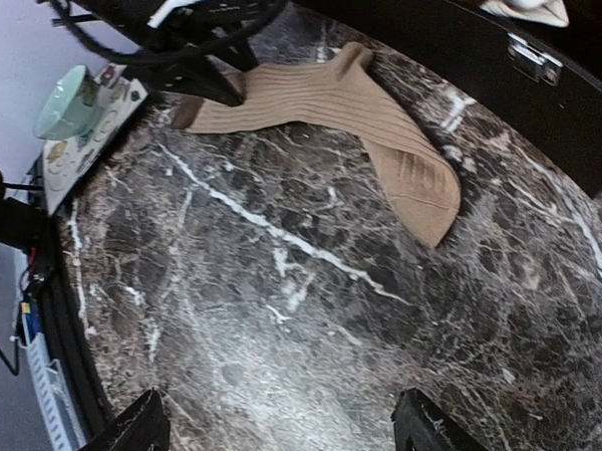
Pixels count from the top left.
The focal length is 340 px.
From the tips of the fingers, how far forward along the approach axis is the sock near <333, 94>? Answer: 7.9 in
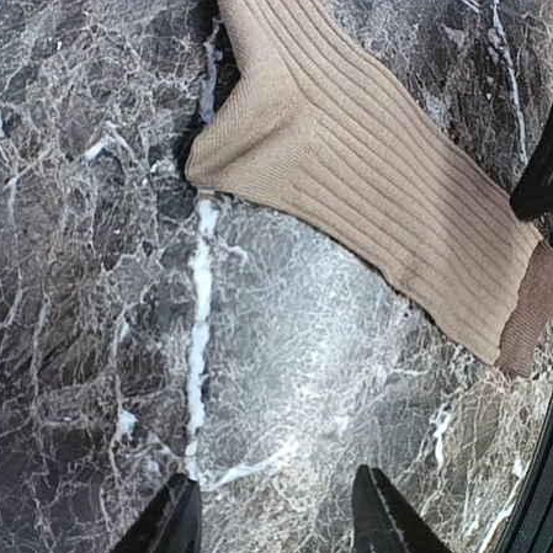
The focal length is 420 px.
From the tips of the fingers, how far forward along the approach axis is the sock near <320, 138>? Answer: 4.1 in
